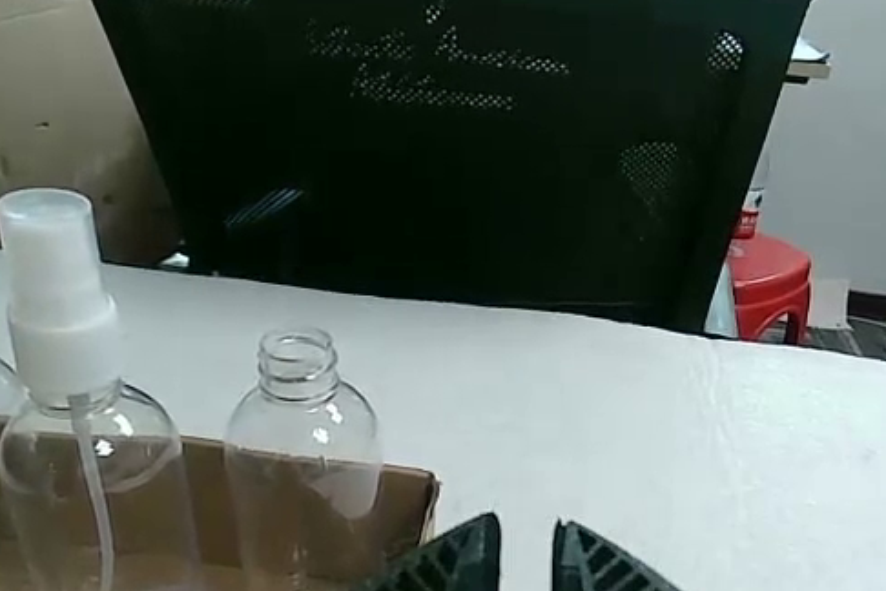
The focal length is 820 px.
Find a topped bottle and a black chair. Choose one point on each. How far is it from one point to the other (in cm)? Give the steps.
Topped bottle: at (61, 431), depth ≈ 20.8 cm
Black chair: at (478, 139), depth ≈ 59.0 cm
Offset across the image ≈ 21.4 cm
Depth offset = 59.0 - 20.8 = 38.2 cm
Distance = √(offset across the image² + depth offset²) = √(21.4² + 38.2²) = 43.8 cm
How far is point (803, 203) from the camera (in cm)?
229.4
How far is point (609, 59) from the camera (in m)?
0.532
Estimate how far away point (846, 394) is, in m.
0.480
